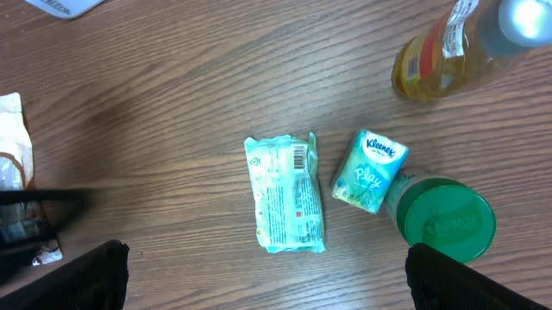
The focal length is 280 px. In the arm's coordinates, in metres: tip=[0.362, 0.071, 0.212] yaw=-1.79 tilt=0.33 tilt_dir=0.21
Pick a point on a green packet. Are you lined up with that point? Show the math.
Green packet: at (282, 156)
Going straight down, the gripper lands at: (301, 163)
Error right in the image ≈ -0.019 m
Error up in the image ≈ 0.007 m
Image right, in the arm's axes = (cos(yaw), sin(yaw)) = (cos(-1.79), sin(-1.79)) = (-0.217, -0.976)
Image up, in the arm's axes = (-sin(yaw), cos(yaw)) = (0.976, -0.217)
Move = error right × image right + error up × image up = -0.019 × (-0.217, -0.976) + 0.007 × (0.976, -0.217) = (0.011, 0.017) m
Target = tip + move = (0.362, 0.071) + (0.011, 0.017) = (0.373, 0.088) m
Length of the move = √(0.011² + 0.017²) = 0.02025 m
Lined up (within 0.02 m)? 0.02025 ≥ 0.02, so no
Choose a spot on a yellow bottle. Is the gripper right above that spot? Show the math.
Yellow bottle: at (478, 41)
Going straight down, the gripper lands at: (301, 163)
Error right in the image ≈ 0.098 m
Error up in the image ≈ 0.087 m
Image right, in the arm's axes = (cos(yaw), sin(yaw)) = (cos(-1.79), sin(-1.79)) = (-0.217, -0.976)
Image up, in the arm's axes = (-sin(yaw), cos(yaw)) = (0.976, -0.217)
Move = error right × image right + error up × image up = 0.098 × (-0.217, -0.976) + 0.087 × (0.976, -0.217) = (0.064, -0.115) m
Target = tip + move = (0.362, 0.071) + (0.064, -0.115) = (0.426, -0.044) m
Length of the move = √(0.064² + (-0.115)²) = 0.132 m
Lined up (within 0.02 m)? 0.132 ≥ 0.02, so no
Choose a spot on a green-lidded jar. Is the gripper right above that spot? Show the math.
Green-lidded jar: at (442, 214)
Going straight down, the gripper lands at: (301, 163)
Error right in the image ≈ 0.112 m
Error up in the image ≈ -0.026 m
Image right, in the arm's axes = (cos(yaw), sin(yaw)) = (cos(-1.79), sin(-1.79)) = (-0.217, -0.976)
Image up, in the arm's axes = (-sin(yaw), cos(yaw)) = (0.976, -0.217)
Move = error right × image right + error up × image up = 0.112 × (-0.217, -0.976) + (-0.026) × (0.976, -0.217) = (-0.050, -0.104) m
Target = tip + move = (0.362, 0.071) + (-0.050, -0.104) = (0.312, -0.033) m
Length of the move = √((-0.050)² + (-0.104)²) = 0.115 m
Lined up (within 0.02 m)? 0.115 ≥ 0.02, so no
